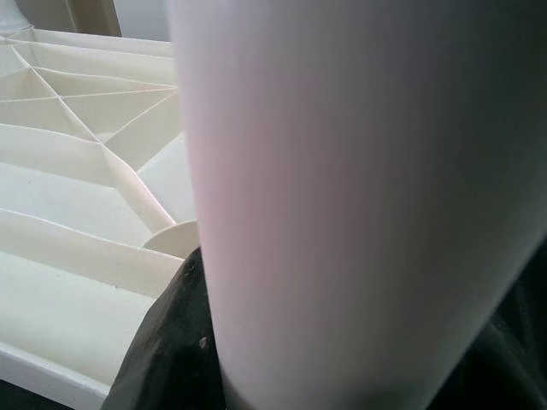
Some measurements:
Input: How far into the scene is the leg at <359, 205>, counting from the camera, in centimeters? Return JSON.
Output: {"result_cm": 4.8}
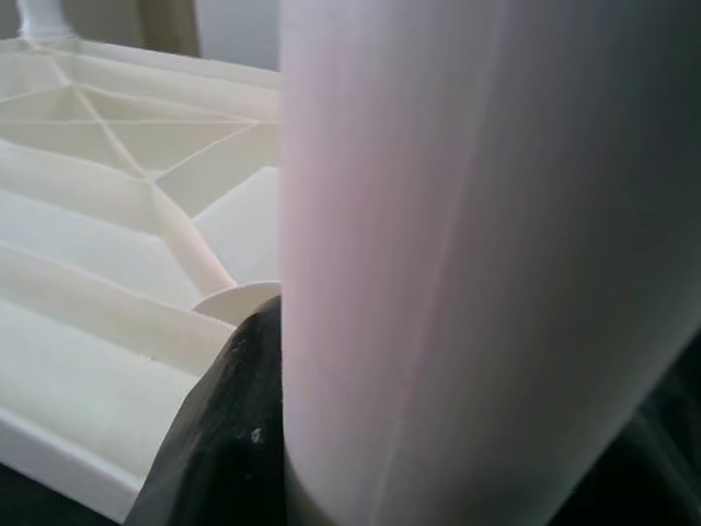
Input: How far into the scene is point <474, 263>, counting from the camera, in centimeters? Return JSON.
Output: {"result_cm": 4.7}
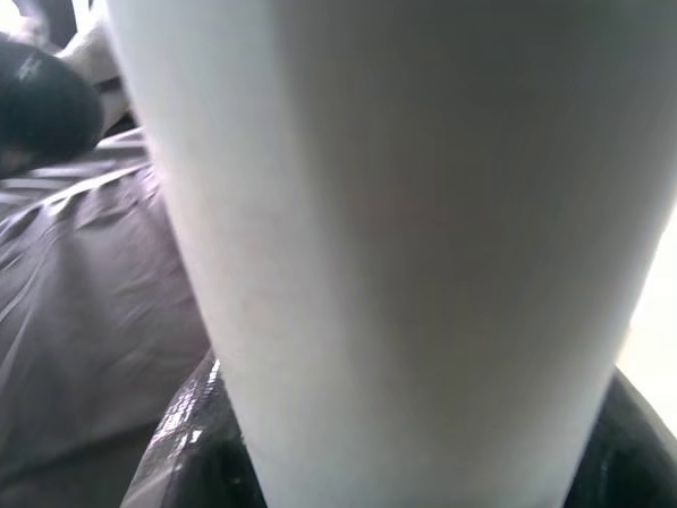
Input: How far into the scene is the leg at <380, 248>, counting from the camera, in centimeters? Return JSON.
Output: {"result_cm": 4.8}
